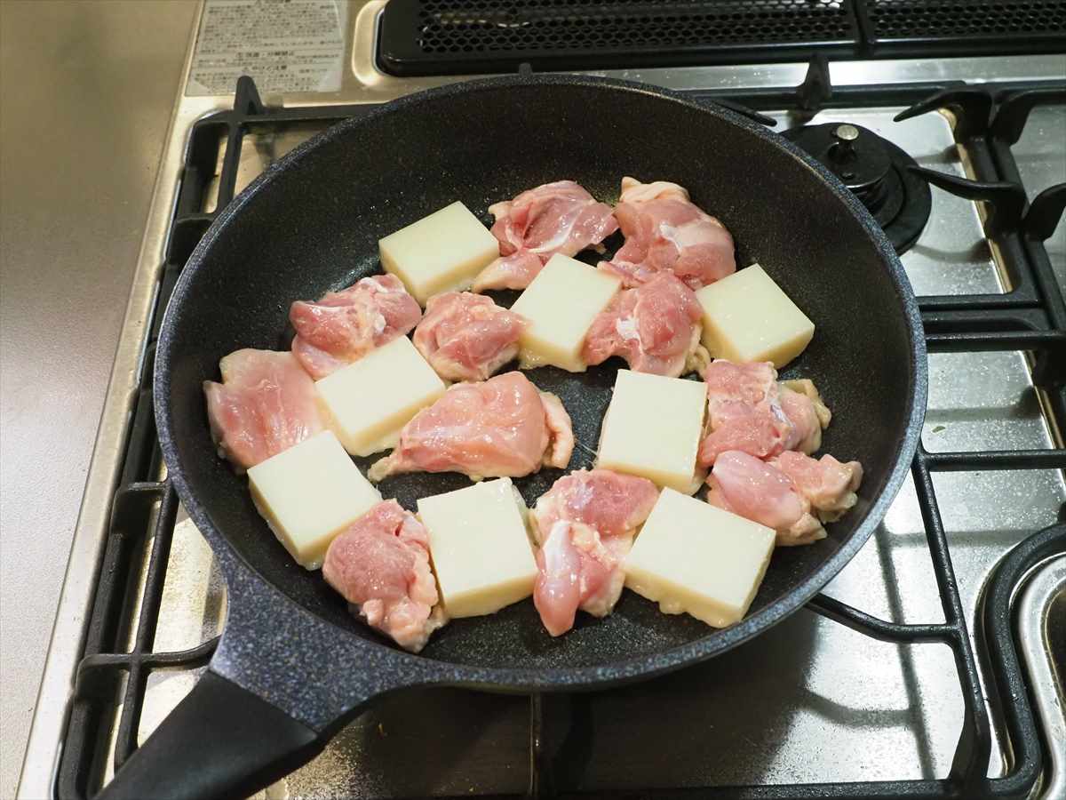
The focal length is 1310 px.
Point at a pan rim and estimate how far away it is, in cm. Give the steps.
Position in the image: (579, 671)
Edges: (153, 378), (910, 452)
Size in pixels = √((910 − 153)² + (452 − 378)²) = 761 px
True size ≈ 24.4 cm
Distance = focal length × true size / size in pixels = 1310 × 24.4 / 761 = 42.0 cm
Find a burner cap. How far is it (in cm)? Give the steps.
Position in the image: (871, 175)
Edges: (803, 124), (924, 224)
Size in pixels = √((924 − 803)² + (224 − 124)²) = 157 px
True size ≈ 6.7 cm
Distance = focal length × true size / size in pixels = 1310 × 6.7 / 157 = 55.9 cm
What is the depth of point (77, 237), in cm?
59.2
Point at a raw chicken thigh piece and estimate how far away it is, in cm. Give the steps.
Position in the image: (483, 432)
Edges: (369, 468), (568, 417)
Size in pixels = √((568 − 369)² + (468 − 417)²) = 205 px
True size ≈ 7.7 cm
Distance = focal length × true size / size in pixels = 1310 × 7.7 / 205 = 49.2 cm
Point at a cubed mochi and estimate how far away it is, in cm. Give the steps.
Position in the image: (698, 559)
Edges: (634, 544), (762, 576)
Size in pixels = √((762 − 634)² + (576 − 544)²) = 132 px
True size ≈ 4.6 cm
Distance = focal length × true size / size in pixels = 1310 × 4.6 / 132 = 45.7 cm
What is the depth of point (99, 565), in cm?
47.8
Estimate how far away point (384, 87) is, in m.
0.619
